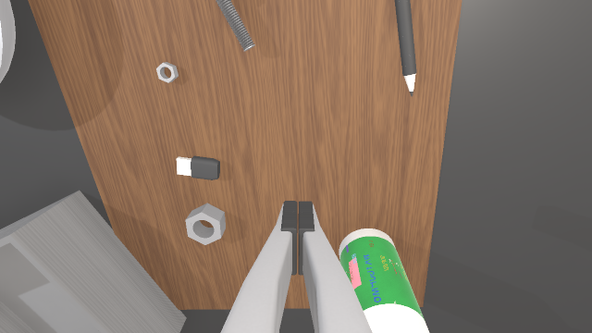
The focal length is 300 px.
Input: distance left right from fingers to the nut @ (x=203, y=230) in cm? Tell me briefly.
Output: 11.2 centimeters left, approximately.
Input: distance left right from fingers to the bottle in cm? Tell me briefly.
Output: 7.5 centimeters right, approximately.
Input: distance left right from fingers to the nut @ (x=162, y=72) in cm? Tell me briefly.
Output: 13.1 centimeters left, approximately.
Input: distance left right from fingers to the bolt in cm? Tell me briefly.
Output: 5.3 centimeters left, approximately.
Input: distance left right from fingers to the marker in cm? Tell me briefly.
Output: 9.3 centimeters right, approximately.
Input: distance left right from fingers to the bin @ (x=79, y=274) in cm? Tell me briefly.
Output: 22.9 centimeters left, approximately.
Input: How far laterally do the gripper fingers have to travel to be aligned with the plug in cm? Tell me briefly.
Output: About 10.4 centimeters left, I think.
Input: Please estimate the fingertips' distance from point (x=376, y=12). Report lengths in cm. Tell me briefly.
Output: My estimate: 20.8 centimeters.
